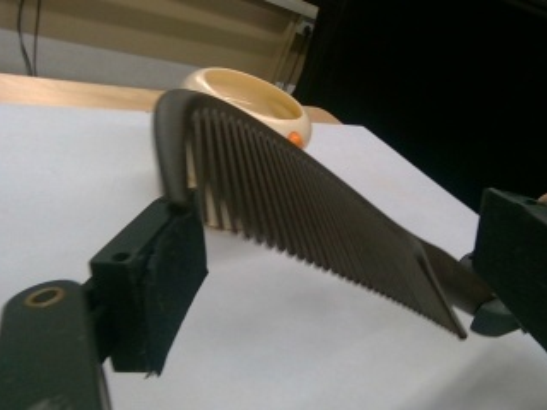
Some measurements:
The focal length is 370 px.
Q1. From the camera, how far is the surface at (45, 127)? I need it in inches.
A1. About 12.8 inches

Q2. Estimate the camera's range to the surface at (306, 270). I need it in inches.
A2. About 11.9 inches

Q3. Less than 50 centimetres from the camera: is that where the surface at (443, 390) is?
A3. Yes

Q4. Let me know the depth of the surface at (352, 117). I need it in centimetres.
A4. About 148.2 centimetres

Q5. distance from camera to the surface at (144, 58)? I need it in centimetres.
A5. About 155.3 centimetres

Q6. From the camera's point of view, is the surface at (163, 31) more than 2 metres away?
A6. No

